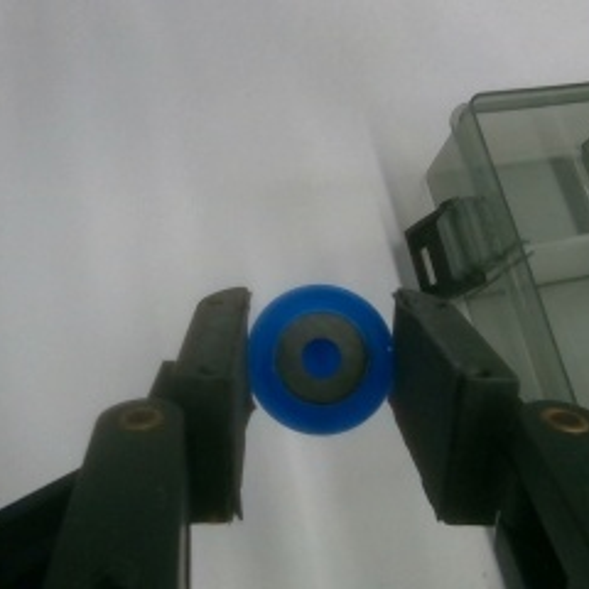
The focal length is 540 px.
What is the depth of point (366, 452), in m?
0.16
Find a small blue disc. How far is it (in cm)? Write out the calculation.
Pixel: (312, 300)
Endpoints: (320, 285), (320, 433)
Size in the image = 433 - 285 = 148 px
True size ≈ 2.4 cm
Distance from the camera = focal length · true size / size in the image = 540 · 2.4 / 148 = 8.8 cm
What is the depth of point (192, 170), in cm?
18.4
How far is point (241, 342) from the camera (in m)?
0.08
